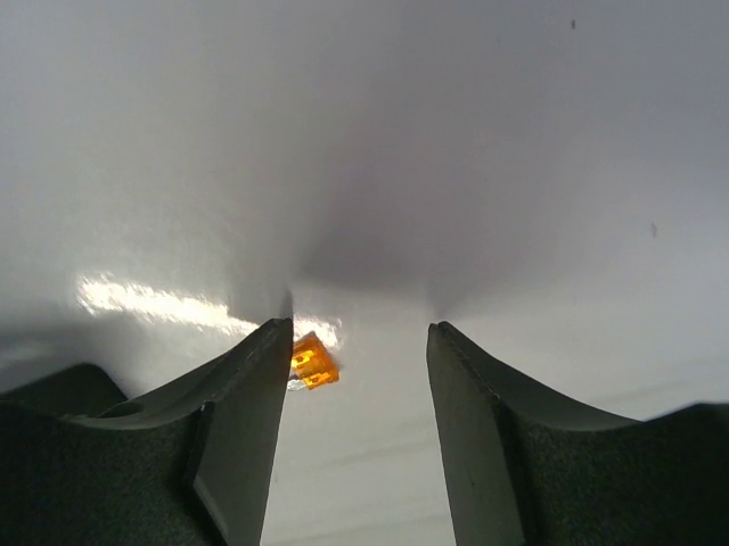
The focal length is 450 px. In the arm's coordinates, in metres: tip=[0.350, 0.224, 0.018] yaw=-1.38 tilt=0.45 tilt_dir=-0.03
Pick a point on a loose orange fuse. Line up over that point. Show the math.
Loose orange fuse: pixel (313, 360)
Spot straight below the gripper: (349, 320)
Offset right in the image ≈ -0.013 m
Offset up in the image ≈ -0.016 m
Image right, in the arm's axes = (cos(yaw), sin(yaw)) = (cos(-1.38), sin(-1.38)) = (0.190, -0.982)
Image up, in the arm's axes = (-sin(yaw), cos(yaw)) = (0.982, 0.190)
Move = offset right * image right + offset up * image up = -0.013 * (0.190, -0.982) + (-0.016) * (0.982, 0.190) = (-0.018, 0.010) m
Target = tip + move = (0.350, 0.224) + (-0.018, 0.010) = (0.332, 0.234) m
Distance to move = sqrt((-0.018)^2 + 0.010^2) = 0.021 m
Lined up already (within 0.02 m)? 0.021 >= 0.02, so no
